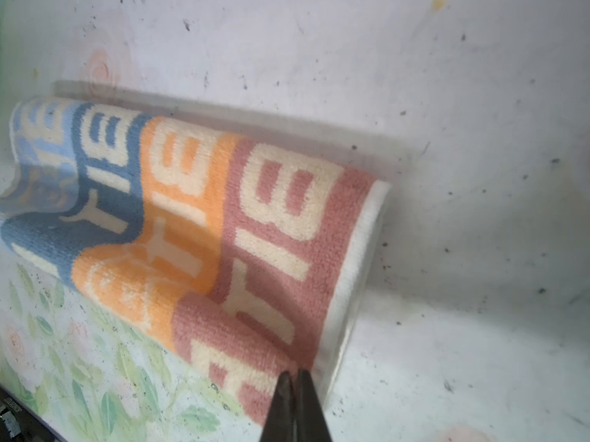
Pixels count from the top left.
distance camera to the surface at (359, 41) - 11 centimeters.
Euclidean distance the surface at (359, 41) to the surface at (252, 224) - 9 centimeters.
closer to camera (the surface at (46, 110) vs the surface at (183, 170)) - The surface at (183, 170).
distance the surface at (33, 145) to the surface at (177, 236) - 14 centimeters.
measured depth of the surface at (177, 236) - 15 centimeters.
